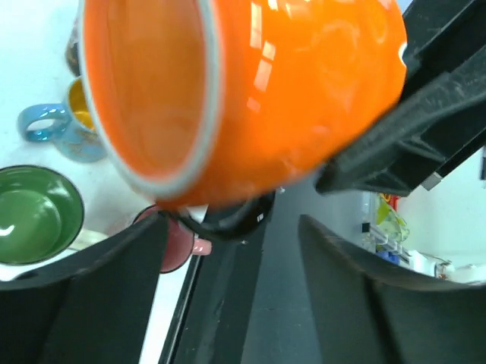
Would the fingertips overshoot the green mug near column 41, row 204 if the gripper advanced 110 mm?
No.
Does the blue mug near column 71, row 132 have to move farther from or closer to the camera to get to the orange mug near column 222, row 98?
Closer.
Answer right or left: which side of the green mug near column 41, row 204 is the gripper on in the image?
Right.
For the green mug near column 41, row 204, the stationary target, which direction must the orange mug near column 222, row 98 be moved horizontally in the image?
Left.
If the orange mug near column 222, row 98 stays put, which way does the blue mug near column 71, row 132 go to reach it, right or left?
Right.
In this photo, which way must the orange mug near column 222, row 98 travel vertically to reach the green mug near column 41, row 204: up or down?
Down.
Should the blue mug near column 71, row 132 go down or up in the frame in order to reach the green mug near column 41, row 204?
Down.
